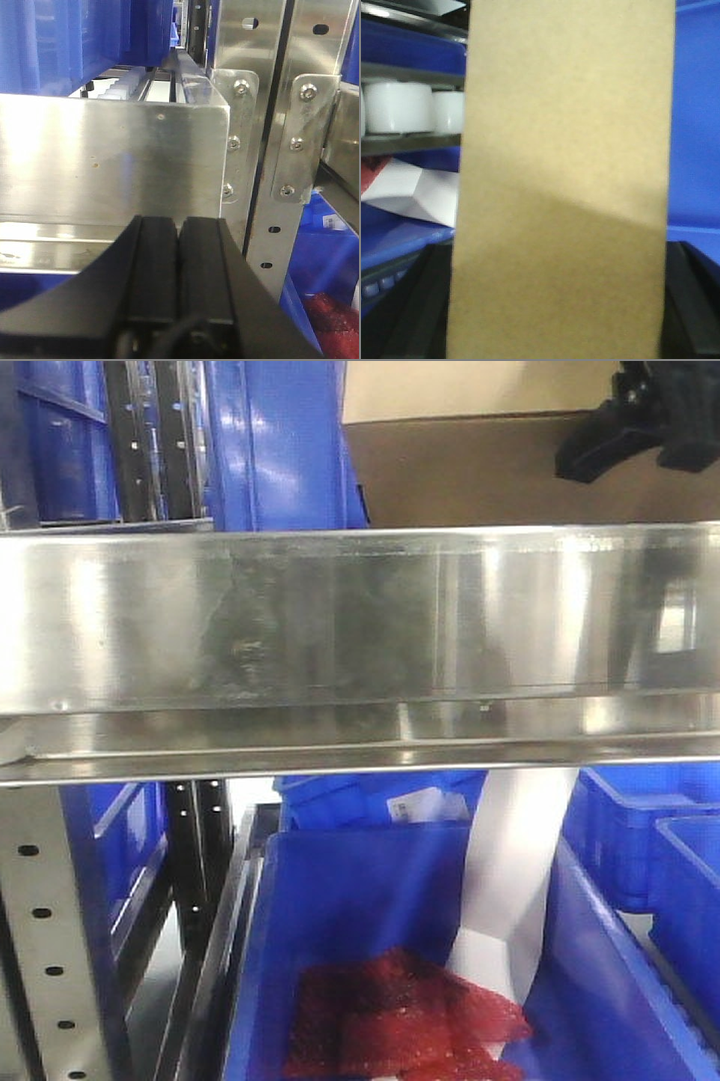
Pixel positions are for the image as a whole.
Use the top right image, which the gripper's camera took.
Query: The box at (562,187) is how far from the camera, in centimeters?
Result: 8.4
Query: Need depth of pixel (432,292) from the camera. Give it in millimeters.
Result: 85
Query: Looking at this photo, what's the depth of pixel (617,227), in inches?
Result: 3.3
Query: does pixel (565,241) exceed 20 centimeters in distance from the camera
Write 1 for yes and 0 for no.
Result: 0
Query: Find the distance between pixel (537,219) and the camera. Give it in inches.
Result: 3.3
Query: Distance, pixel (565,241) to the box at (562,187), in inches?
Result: 0.5
